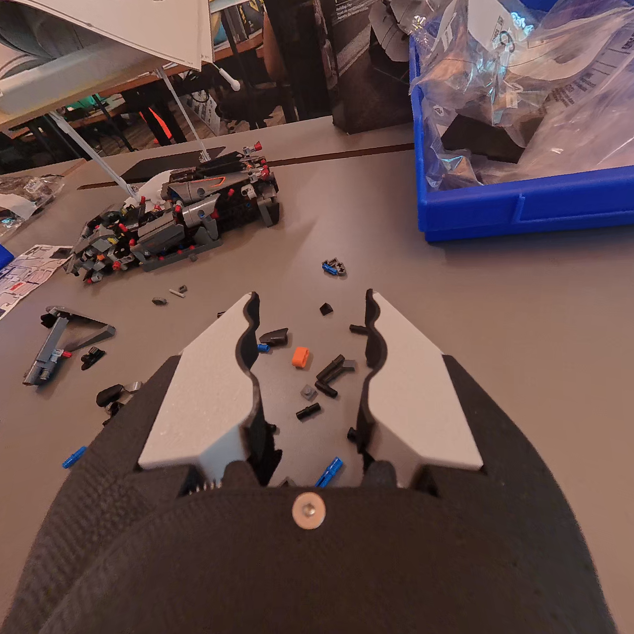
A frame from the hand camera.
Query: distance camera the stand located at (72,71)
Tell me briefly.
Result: Approximately 30.1 cm.
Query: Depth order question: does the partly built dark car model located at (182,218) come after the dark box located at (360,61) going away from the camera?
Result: no
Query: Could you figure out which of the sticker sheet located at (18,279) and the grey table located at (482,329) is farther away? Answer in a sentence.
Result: The sticker sheet lies farther out.
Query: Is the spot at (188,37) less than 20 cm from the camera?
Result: no
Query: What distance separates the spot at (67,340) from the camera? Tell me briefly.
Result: Somewhere near 29.1 cm.
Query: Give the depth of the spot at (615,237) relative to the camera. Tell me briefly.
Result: 20.6 cm, roughly.
